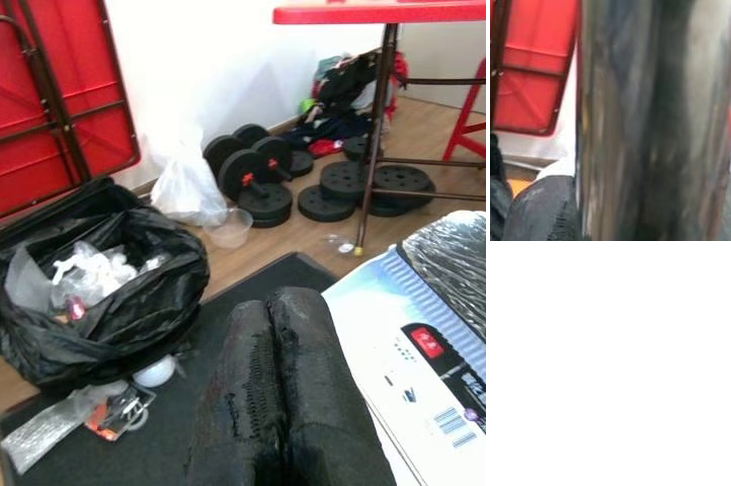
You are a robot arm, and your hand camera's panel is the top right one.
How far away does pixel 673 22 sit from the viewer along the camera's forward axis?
51 mm

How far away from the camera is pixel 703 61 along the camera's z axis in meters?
0.053

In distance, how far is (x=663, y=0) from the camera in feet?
0.165

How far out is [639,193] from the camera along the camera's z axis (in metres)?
0.058

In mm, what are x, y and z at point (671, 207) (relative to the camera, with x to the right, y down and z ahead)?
(8, 11, 58)

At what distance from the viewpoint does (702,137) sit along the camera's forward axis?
57 millimetres

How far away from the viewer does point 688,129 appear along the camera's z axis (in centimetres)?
5.6

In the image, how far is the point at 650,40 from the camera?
52 mm

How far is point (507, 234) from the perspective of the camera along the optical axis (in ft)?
0.228

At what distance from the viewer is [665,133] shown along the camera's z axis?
5.6 centimetres
